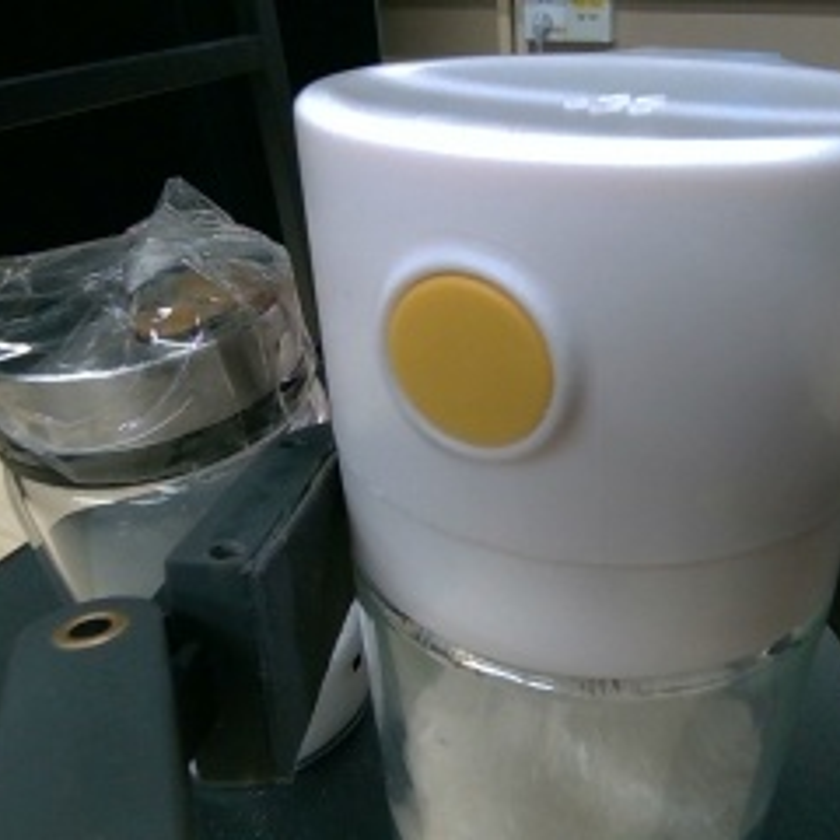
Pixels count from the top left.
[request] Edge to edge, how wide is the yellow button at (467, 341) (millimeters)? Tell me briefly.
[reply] For the yellow button at (467, 341), the width is 12mm.
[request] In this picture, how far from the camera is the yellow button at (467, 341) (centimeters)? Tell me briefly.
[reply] The yellow button at (467, 341) appears at a camera distance of 4.8cm.
